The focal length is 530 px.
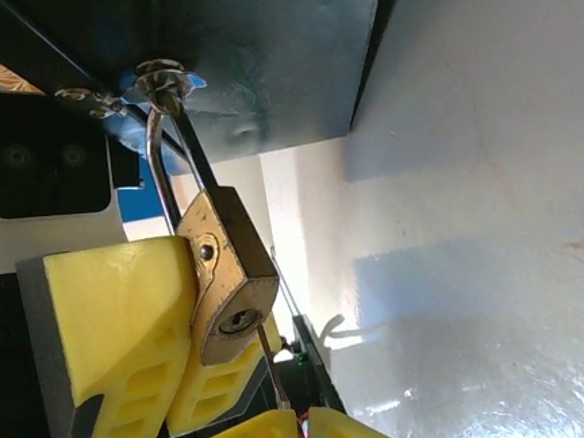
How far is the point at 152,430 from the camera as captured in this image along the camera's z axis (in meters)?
0.136

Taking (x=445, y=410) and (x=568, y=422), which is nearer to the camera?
(x=568, y=422)

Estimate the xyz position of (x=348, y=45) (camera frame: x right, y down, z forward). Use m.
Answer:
(0.016, -0.051, 0.157)

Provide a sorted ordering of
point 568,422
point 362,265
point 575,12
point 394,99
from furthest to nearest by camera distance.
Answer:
point 362,265, point 394,99, point 568,422, point 575,12

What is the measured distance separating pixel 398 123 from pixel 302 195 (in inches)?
9.71

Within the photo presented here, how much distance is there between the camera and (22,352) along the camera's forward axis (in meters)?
0.156

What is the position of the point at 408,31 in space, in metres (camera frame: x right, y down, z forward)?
(0.035, -0.056, 0.162)

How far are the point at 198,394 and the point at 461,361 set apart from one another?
8.5 centimetres

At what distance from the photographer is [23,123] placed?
17.5 centimetres

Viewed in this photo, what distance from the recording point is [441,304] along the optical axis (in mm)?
175

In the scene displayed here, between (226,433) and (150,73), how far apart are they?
0.091m

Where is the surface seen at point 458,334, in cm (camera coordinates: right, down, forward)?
(5.3, 3.7, 16.5)

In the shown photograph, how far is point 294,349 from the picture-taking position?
566mm

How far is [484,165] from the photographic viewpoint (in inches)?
5.16

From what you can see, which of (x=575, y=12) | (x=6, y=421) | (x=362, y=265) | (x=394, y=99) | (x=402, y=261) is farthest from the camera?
(x=362, y=265)

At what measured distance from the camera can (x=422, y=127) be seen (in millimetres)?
165

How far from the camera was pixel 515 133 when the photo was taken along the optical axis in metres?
0.115

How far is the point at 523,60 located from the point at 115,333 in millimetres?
101

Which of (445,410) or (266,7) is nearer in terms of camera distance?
(266,7)

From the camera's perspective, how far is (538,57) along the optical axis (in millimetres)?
103

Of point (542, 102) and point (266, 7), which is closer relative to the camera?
point (542, 102)

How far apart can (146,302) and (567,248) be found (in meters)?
0.086

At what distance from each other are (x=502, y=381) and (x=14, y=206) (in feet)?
0.517
